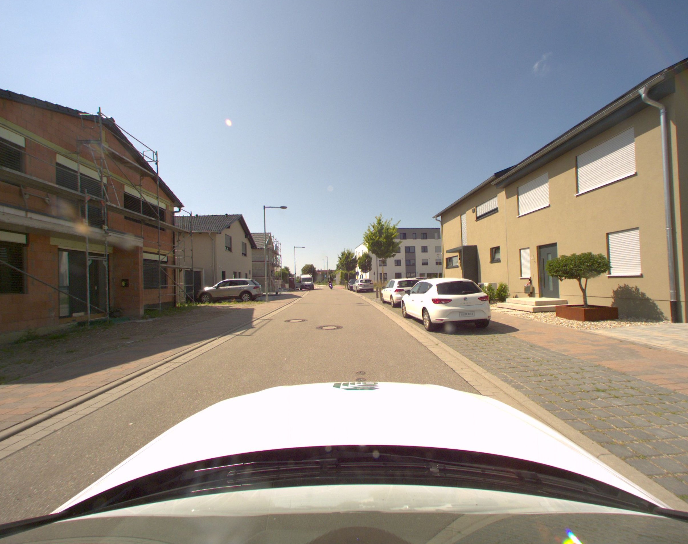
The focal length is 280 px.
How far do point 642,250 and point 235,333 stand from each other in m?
11.8

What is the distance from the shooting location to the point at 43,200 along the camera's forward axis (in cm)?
888

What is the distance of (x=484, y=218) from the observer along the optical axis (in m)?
15.7

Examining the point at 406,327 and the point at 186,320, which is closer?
the point at 406,327

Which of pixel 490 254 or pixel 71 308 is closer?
pixel 71 308

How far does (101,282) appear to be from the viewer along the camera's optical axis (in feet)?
37.3

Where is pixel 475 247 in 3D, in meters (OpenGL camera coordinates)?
(8.06, 1.45, -16.61)

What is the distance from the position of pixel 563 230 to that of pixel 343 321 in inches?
352

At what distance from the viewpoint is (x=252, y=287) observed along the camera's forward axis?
766 inches

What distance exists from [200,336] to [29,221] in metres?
5.28

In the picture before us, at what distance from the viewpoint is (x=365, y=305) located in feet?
51.8

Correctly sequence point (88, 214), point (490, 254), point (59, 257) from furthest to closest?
point (490, 254) > point (88, 214) > point (59, 257)

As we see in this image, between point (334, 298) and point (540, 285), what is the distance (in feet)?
48.1

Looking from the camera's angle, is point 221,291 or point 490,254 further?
point 221,291

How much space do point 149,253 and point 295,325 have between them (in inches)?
371

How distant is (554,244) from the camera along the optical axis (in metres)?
10.8

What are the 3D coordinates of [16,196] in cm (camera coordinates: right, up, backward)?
(-924, 210, -813)

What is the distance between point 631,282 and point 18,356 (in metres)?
15.9

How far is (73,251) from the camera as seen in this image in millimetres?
9873

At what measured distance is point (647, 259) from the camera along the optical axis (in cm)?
740

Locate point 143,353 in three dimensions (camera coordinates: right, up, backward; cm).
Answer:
(-412, -165, -578)

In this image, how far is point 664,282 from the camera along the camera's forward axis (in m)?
7.03

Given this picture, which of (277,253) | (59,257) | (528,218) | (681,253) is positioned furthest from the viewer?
(277,253)
